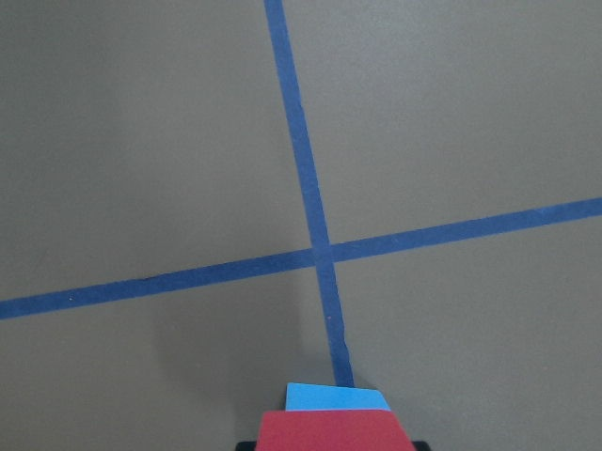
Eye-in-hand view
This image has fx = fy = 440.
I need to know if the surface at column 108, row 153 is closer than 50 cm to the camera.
Yes.
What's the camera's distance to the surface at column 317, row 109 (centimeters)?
Somewhere near 24.0 cm.
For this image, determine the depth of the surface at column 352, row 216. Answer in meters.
Around 0.238 m.
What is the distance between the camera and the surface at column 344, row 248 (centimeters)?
It's about 23.7 cm away.
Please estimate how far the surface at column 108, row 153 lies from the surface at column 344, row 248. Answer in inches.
The distance is about 5.4 in.
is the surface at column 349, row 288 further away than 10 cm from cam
Yes.
